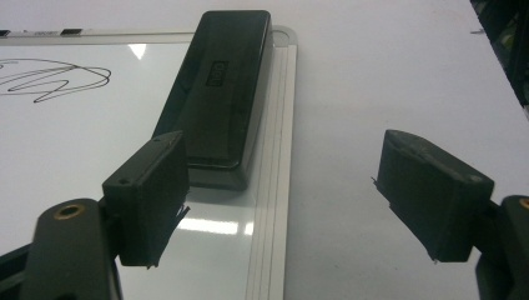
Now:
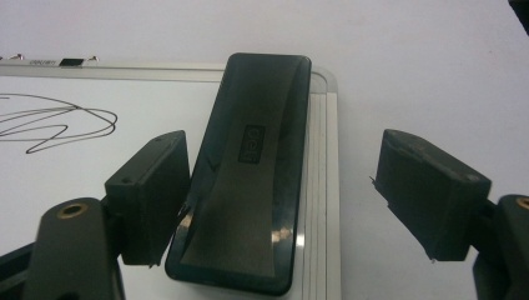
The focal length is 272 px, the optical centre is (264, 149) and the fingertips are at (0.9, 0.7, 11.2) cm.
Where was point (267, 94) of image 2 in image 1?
[231, 39]
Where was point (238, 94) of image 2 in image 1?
[208, 40]
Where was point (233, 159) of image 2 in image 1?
[202, 84]
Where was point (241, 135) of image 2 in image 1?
[209, 68]
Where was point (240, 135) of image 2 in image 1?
[208, 68]
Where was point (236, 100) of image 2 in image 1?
[206, 45]
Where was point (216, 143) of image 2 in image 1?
[188, 74]
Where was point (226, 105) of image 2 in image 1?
[197, 49]
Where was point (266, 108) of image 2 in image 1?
[231, 50]
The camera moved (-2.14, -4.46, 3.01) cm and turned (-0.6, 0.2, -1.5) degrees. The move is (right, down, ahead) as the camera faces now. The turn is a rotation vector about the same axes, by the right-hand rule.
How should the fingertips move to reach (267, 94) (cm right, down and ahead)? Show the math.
Same point in image 1: (231, 39)
Lens distortion: small
With the camera's turn undone = (231, 39) rotated by (0.6, -0.2, 1.5) degrees = (233, 35)
Disparity in y = 35 - 94 = -59 px
Pixels from centre = 35 - 149 = -114 px
Depth = (focal length · move down - pixels from centre · move ahead) / disparity = (272 · (-4.46) - (-114) · 3.01) / (-59) = (-1213.12 - (-343.14)) / (-59) = -869.98 / (-59) = 14.7 cm
Right of the camera = (x - centre x) · depth / focal length = (267 - 264) · 14.7 / 272 = 0.2 cm
Down from the camera = (y - centre y) · depth / focal length = (94 - 149) · 14.7 / 272 = -3.0 cm
From the fingertips = (right, down, depth) - fingertips = (0.2, -3.0, 14.7) - (0.9, 0.7, 11.2) = (-0.7, -3.7, 3.5) cm
Between the fingers? no
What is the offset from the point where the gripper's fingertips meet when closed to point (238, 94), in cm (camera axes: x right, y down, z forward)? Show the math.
Same point in image 1: (208, 40)
Lens distortion: small
With the camera's turn undone = (208, 40) rotated by (0.6, -0.2, 1.5) degrees = (210, 35)
Disparity in y = 35 - 94 = -59 px
Pixels from centre = 35 - 149 = -114 px
Depth = (focal length · move down - pixels from centre · move ahead) / disparity = (272 · (-4.46) - (-114) · 3.01) / (-59) = (-1213.12 - (-343.14)) / (-59) = -869.98 / (-59) = 14.7 cm
Right of the camera = (x - centre x) · depth / focal length = (238 - 264) · 14.7 / 272 = -1.4 cm
Down from the camera = (y - centre y) · depth / focal length = (94 - 149) · 14.7 / 272 = -3.0 cm
From the fingertips = (right, down, depth) - fingertips = (-1.4, -3.0, 14.7) - (0.9, 0.7, 11.2) = (-2.3, -3.7, 3.5) cm
Between the fingers? no
